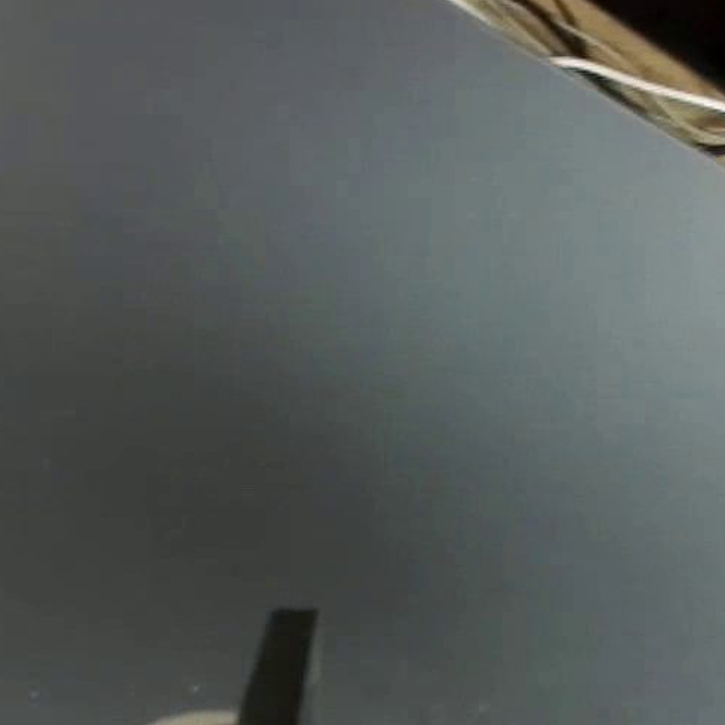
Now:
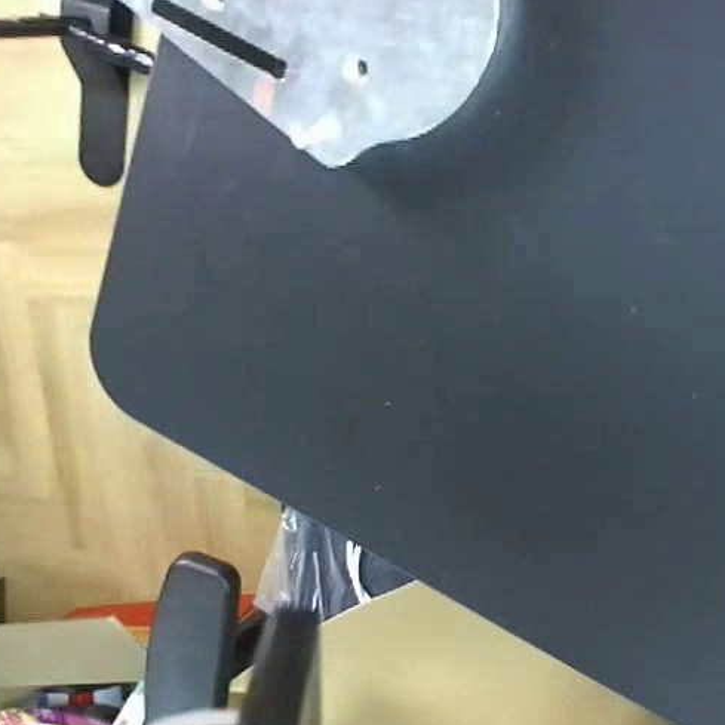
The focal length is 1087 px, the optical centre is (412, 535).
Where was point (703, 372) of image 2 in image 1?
out of view
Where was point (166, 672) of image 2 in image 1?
out of view
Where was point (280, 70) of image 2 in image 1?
out of view
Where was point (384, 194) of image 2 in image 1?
out of view
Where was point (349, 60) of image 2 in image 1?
out of view
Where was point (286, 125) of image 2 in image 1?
out of view
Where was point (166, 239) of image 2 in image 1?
out of view
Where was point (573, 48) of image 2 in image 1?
out of view
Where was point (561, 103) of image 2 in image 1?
out of view
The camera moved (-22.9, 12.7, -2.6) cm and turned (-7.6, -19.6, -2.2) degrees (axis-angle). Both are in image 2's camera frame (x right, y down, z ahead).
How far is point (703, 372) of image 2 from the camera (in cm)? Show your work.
Same point in image 1: out of view, so can't triangulate
Estimated depth ≈ 67.3 cm
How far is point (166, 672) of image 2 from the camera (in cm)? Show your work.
Same point in image 1: out of view, so can't triangulate
Estimated depth ≈ 110.7 cm
